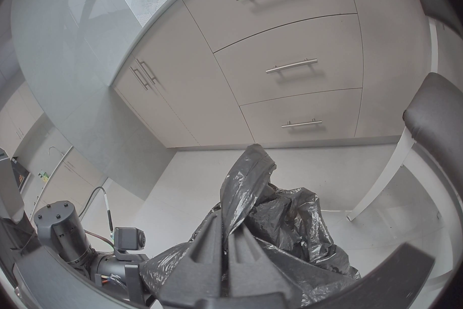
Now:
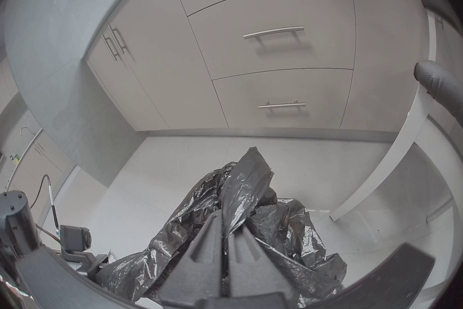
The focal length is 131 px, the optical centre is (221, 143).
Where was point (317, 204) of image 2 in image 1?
[336, 206]
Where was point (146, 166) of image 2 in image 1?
[181, 180]
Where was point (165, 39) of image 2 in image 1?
[194, 73]
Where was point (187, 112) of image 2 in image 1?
[217, 132]
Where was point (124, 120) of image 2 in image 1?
[155, 139]
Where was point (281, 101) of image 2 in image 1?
[301, 119]
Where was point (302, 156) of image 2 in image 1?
[322, 164]
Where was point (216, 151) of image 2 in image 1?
hidden
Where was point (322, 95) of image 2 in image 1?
[336, 112]
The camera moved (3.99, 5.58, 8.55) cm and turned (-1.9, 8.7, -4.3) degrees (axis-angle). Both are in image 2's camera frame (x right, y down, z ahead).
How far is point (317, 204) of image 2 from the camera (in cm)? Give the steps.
Same point in image 1: (336, 206)
Lens distortion: too large to triangulate
Depth ≈ 34.7 cm
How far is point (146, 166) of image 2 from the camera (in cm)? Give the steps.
Same point in image 1: (181, 180)
Lens distortion: too large to triangulate
Depth ≈ 75.5 cm
